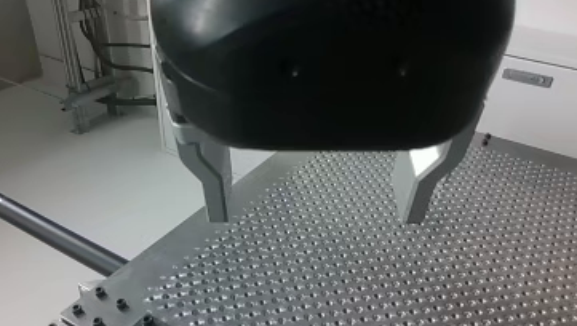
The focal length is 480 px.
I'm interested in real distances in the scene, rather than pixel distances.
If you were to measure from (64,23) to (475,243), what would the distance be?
216.8cm

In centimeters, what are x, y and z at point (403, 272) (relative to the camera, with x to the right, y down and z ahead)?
(13.6, 12.9, 56.9)

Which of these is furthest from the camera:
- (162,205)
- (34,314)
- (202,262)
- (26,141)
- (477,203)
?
(26,141)

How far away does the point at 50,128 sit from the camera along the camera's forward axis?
2.384 meters

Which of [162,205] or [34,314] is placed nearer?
[34,314]

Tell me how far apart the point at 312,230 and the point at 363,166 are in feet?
0.637

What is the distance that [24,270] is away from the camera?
63.51 inches

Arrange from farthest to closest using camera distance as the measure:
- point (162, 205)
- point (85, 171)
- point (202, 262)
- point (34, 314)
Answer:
point (85, 171)
point (162, 205)
point (34, 314)
point (202, 262)

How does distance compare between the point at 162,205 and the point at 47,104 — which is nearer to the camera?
the point at 162,205

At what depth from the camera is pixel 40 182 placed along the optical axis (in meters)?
1.979

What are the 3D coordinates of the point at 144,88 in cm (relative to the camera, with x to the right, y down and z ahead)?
(-71.5, -36.9, 242.6)

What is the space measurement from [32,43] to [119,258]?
2457mm

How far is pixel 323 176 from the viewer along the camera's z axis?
2.441 feet

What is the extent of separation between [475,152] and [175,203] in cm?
133.7

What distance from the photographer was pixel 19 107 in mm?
2557

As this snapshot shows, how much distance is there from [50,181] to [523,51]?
5.820 feet

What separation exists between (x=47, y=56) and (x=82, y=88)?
470 millimetres

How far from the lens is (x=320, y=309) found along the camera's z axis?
51.0 cm

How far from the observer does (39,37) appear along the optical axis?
2.588m

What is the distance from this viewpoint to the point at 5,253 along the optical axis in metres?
1.677

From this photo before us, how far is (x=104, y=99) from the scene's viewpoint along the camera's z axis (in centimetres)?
242.8

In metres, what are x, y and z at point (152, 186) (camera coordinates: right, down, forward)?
(-0.567, 0.097, 2.016)

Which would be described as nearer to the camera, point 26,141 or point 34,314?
point 34,314
